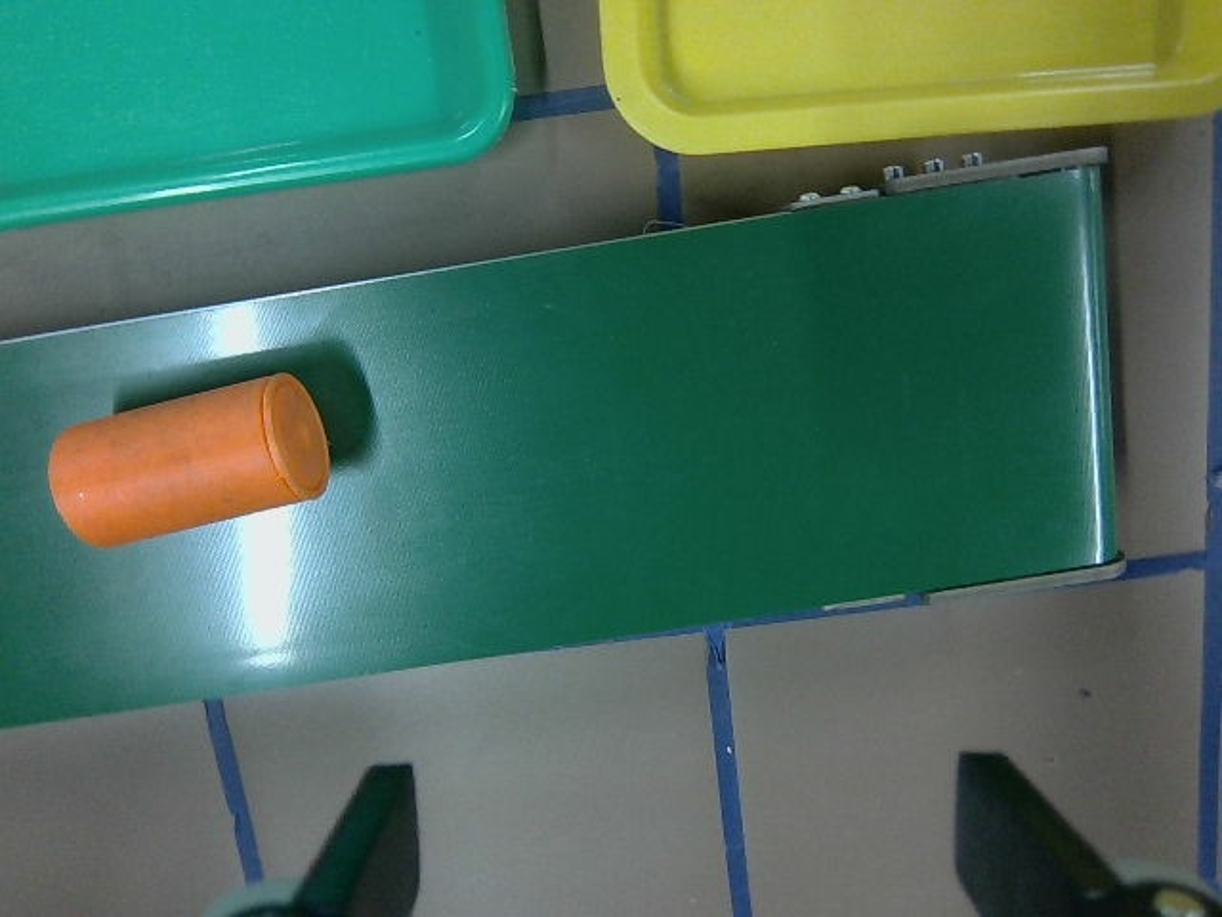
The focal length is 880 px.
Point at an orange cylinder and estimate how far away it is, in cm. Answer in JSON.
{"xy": [235, 449], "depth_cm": 30.1}
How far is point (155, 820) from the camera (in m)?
0.44
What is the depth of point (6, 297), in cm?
38.4
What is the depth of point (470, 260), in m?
0.38
